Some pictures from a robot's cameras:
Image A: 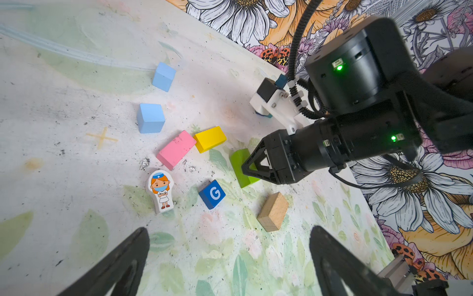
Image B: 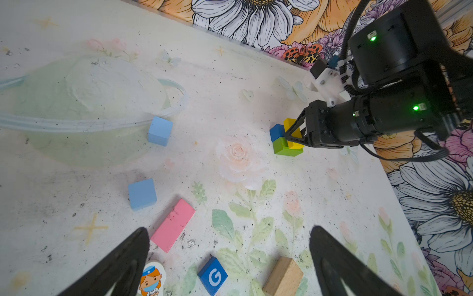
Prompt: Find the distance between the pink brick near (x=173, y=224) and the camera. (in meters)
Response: 0.229

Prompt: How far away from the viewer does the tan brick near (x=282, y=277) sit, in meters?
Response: 0.252

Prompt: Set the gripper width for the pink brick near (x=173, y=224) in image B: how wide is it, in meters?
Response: 0.029

